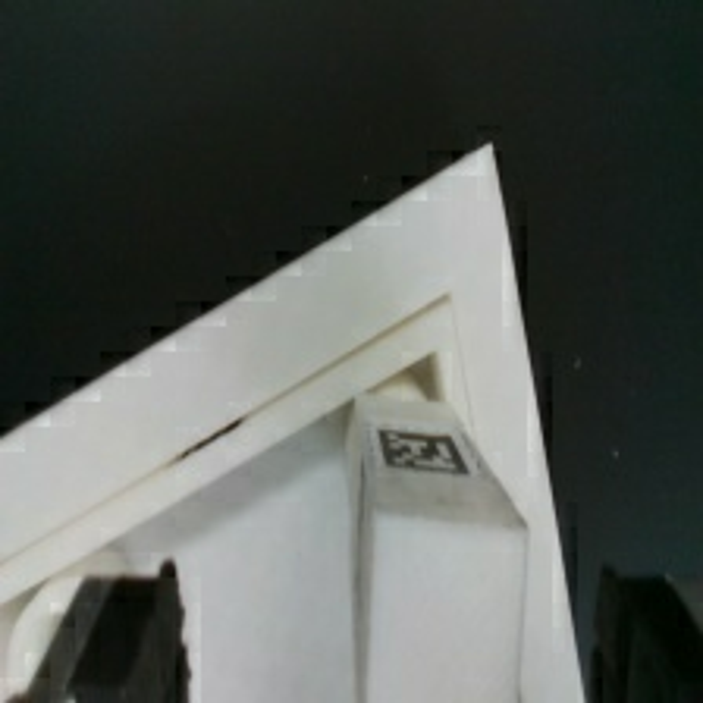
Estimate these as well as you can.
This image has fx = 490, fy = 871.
Please tell me the depth of the spot at pixel (196,575) as seen from the camera. Use inches. Approximately 7.3 inches
The spot at pixel (258,544) vs the spot at pixel (224,324), which is nearer the lens? The spot at pixel (224,324)
Is the spot at pixel (349,597) nearer than 3 inches to the camera or not? Answer yes or no. No
Is distance camera to the spot at pixel (233,497) smaller than 10 inches? Answer yes or no. Yes
What is the depth value of the spot at pixel (337,610) (inches)? Approximately 7.5 inches
